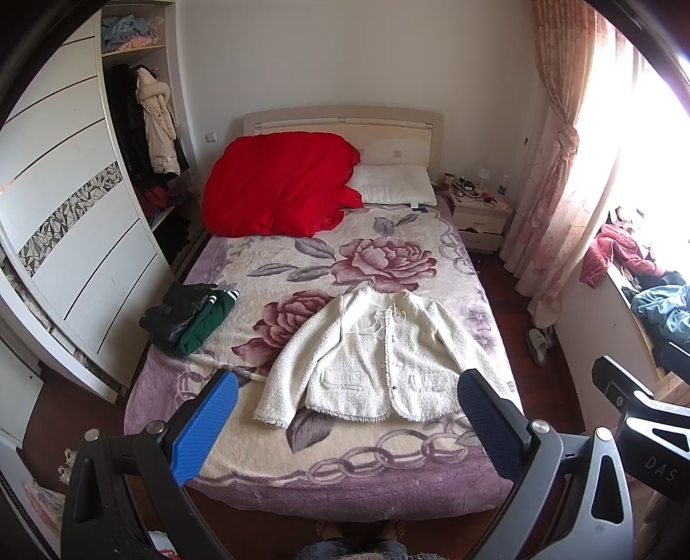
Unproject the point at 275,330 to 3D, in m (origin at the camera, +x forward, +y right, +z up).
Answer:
(0.905, -0.234, -0.131)

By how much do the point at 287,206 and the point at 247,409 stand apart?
949 mm

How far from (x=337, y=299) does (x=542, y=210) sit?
1249mm

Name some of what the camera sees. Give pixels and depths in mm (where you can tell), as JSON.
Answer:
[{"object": "nightstand", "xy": [479, 216], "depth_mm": 1544}, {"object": "red quilt", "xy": [280, 185], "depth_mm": 1249}, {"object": "wardrobe", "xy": [78, 241]}, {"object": "white fuzzy jacket", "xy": [380, 358], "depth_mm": 813}, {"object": "floral bed", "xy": [302, 457], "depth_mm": 599}]

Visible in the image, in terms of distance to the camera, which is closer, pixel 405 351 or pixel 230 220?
pixel 405 351

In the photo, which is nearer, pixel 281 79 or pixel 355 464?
pixel 355 464

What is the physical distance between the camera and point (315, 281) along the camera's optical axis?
1.087m

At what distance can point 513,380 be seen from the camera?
2.433 ft

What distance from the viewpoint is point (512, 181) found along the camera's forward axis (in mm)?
1568

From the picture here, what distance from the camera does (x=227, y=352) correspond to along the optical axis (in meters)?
0.841

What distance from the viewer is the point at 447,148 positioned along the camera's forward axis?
4.961ft

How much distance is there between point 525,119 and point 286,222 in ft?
5.815

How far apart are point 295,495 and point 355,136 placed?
1795 mm

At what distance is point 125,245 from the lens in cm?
110.6

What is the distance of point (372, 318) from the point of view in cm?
92.7

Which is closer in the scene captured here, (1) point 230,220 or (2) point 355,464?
(2) point 355,464

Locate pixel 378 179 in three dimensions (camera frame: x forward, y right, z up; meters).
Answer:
(1.494, 0.217, 0.687)

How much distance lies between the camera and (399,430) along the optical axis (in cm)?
65.3
